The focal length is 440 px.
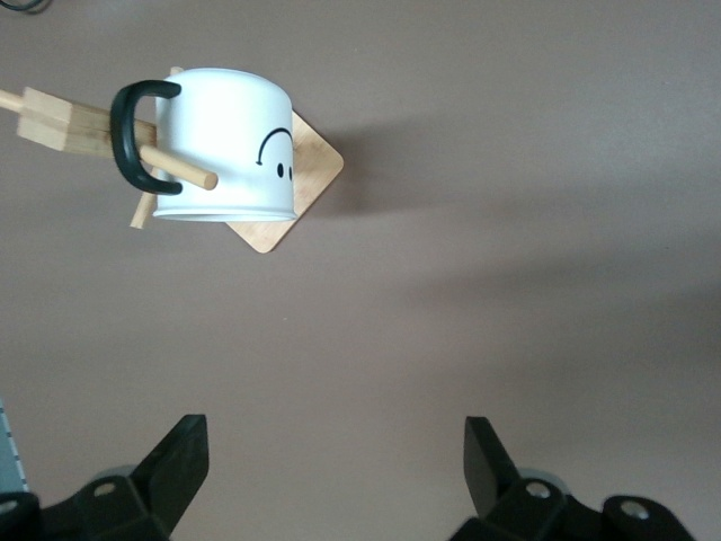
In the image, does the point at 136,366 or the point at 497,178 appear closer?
the point at 497,178

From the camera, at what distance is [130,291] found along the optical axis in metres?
0.596

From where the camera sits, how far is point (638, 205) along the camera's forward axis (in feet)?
1.705

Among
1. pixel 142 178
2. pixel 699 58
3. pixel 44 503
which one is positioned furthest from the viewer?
pixel 44 503

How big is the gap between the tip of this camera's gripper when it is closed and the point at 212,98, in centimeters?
20.4

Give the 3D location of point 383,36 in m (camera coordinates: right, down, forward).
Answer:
(0.023, -0.281, 0.512)

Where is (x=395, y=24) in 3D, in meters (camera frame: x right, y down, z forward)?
(0.037, -0.294, 0.509)

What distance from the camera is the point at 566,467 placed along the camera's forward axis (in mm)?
585

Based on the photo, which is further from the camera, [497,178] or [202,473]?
[497,178]

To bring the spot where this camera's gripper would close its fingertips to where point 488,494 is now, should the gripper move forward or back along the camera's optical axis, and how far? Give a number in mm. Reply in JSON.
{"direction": "back", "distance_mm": 44}

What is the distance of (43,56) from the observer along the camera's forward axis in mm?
551

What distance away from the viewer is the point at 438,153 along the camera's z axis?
0.530 metres

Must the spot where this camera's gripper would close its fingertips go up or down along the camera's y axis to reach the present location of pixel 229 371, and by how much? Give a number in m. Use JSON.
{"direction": "down", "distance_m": 0.071}

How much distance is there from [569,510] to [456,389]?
49.4 centimetres

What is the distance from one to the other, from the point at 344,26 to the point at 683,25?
1.247ft

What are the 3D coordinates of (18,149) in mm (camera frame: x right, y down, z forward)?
(-459, -167, 575)

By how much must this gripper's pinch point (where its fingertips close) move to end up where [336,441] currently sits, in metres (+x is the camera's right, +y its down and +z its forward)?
(-0.029, 0.169, 0.443)

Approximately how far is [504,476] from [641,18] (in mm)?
573

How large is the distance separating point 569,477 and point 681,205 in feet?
1.237

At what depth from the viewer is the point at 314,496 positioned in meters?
0.625

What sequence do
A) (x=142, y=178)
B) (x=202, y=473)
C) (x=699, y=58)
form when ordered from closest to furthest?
(x=202, y=473) → (x=142, y=178) → (x=699, y=58)

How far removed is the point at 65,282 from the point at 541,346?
0.649 metres

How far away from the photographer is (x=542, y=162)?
20.51 inches

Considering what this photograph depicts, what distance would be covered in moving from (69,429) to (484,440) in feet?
2.361

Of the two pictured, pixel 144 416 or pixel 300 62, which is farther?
pixel 144 416

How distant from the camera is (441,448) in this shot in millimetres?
596

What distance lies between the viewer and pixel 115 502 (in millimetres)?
100
